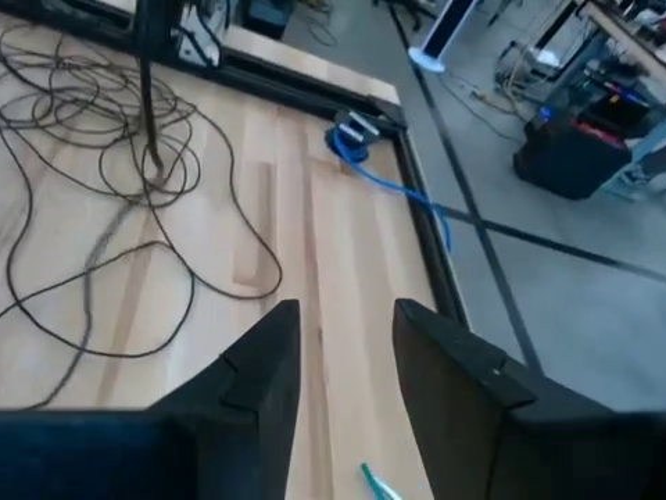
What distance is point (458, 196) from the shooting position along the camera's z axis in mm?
2271

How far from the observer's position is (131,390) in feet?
1.016

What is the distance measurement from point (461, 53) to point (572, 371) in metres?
2.782

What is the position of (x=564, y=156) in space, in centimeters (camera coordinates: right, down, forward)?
(128.5, -52.4, 256.7)

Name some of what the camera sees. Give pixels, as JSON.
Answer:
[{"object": "blue cable", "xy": [348, 139]}]

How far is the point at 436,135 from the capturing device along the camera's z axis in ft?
8.454

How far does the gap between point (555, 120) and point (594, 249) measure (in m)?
0.750

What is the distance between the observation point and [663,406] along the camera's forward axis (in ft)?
6.290

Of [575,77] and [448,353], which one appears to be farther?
[575,77]

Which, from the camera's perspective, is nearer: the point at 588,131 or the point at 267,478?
the point at 267,478

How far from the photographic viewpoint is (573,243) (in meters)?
2.466

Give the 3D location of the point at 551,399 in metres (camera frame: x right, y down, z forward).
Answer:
(0.030, 0.020, 0.063)

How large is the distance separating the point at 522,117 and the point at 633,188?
921mm

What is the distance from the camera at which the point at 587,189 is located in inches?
107.02

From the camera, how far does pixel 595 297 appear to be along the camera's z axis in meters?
2.223

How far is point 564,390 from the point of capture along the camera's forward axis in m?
0.066

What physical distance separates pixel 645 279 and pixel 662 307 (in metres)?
0.176

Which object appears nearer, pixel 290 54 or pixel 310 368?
pixel 310 368
